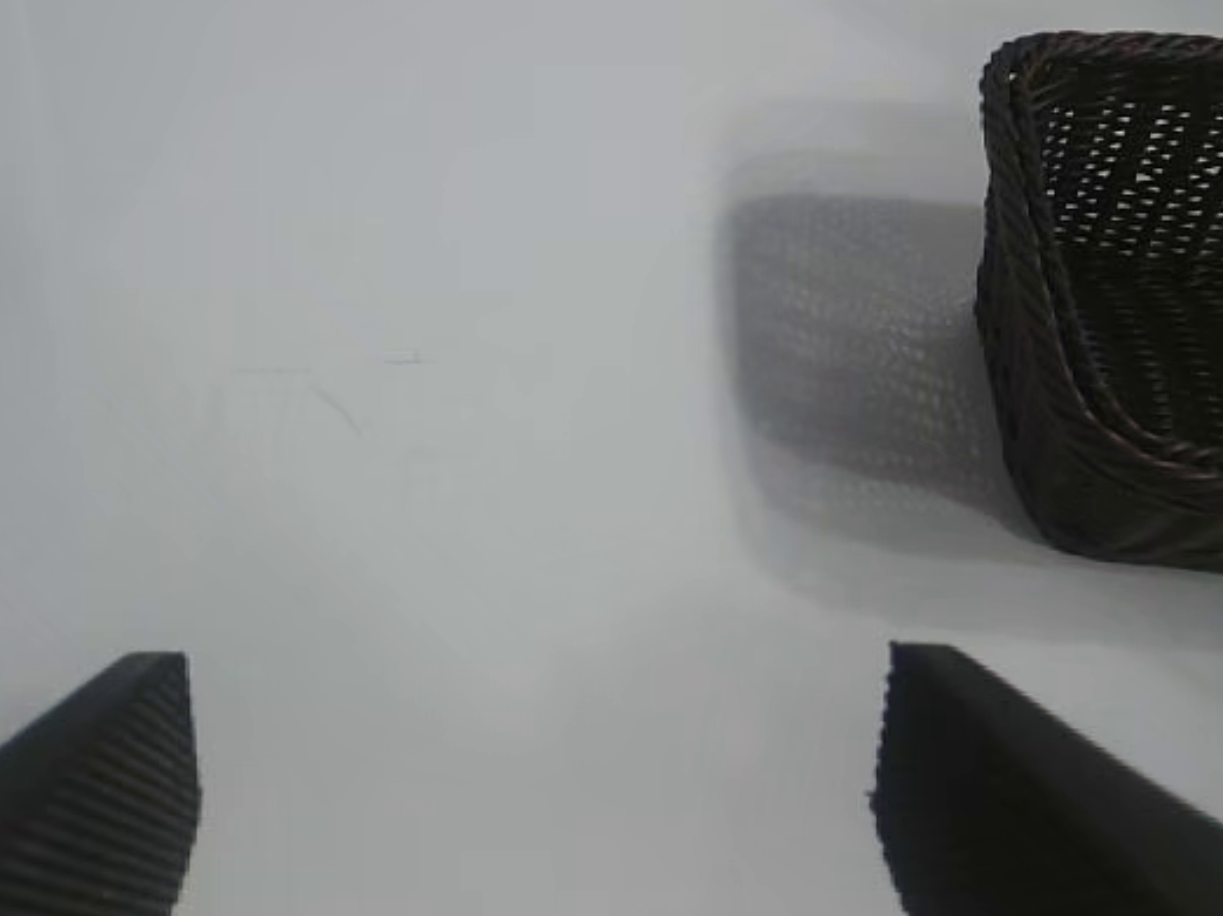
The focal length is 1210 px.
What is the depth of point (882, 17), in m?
0.613
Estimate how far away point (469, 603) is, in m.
0.397
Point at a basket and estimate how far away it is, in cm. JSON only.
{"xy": [1130, 277], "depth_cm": 49.4}
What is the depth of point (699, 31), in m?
0.600
